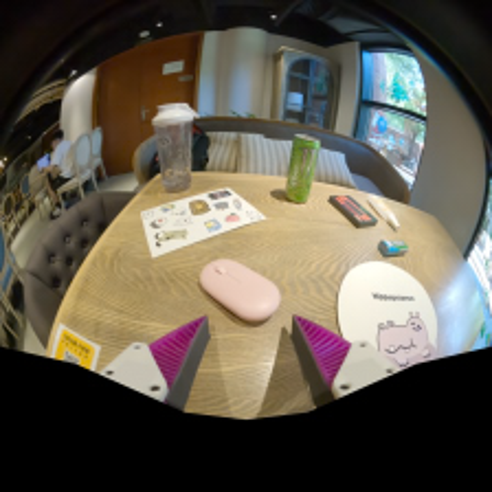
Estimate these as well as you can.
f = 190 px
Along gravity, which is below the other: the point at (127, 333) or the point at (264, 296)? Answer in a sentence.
It's the point at (127, 333).
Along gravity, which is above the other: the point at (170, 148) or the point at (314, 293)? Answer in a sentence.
The point at (170, 148) is higher.
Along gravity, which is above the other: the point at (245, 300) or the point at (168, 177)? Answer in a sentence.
It's the point at (168, 177).
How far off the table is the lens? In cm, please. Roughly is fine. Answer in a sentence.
It's 20 cm up.
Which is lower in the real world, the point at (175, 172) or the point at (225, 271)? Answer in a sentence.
It's the point at (225, 271).
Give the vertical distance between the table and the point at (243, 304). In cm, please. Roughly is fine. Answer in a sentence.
Its height is 2 cm.
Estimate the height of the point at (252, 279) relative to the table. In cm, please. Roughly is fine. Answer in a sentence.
Its height is 2 cm.
